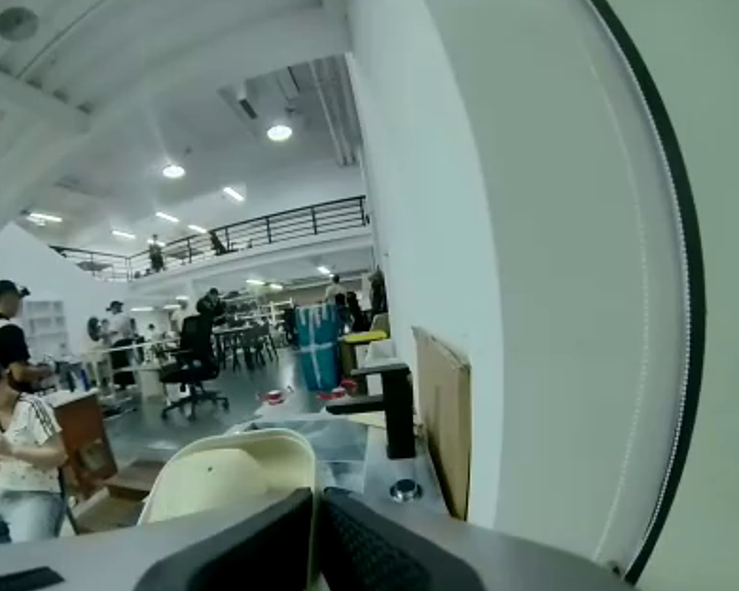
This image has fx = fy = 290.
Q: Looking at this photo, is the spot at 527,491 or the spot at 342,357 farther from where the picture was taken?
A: The spot at 342,357.
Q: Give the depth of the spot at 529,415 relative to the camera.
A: 241 millimetres.
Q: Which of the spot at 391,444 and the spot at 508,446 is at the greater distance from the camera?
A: The spot at 391,444.
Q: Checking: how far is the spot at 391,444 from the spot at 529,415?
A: 312 millimetres.
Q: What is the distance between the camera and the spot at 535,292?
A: 242 millimetres.
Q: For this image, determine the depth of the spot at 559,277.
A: 242 millimetres.
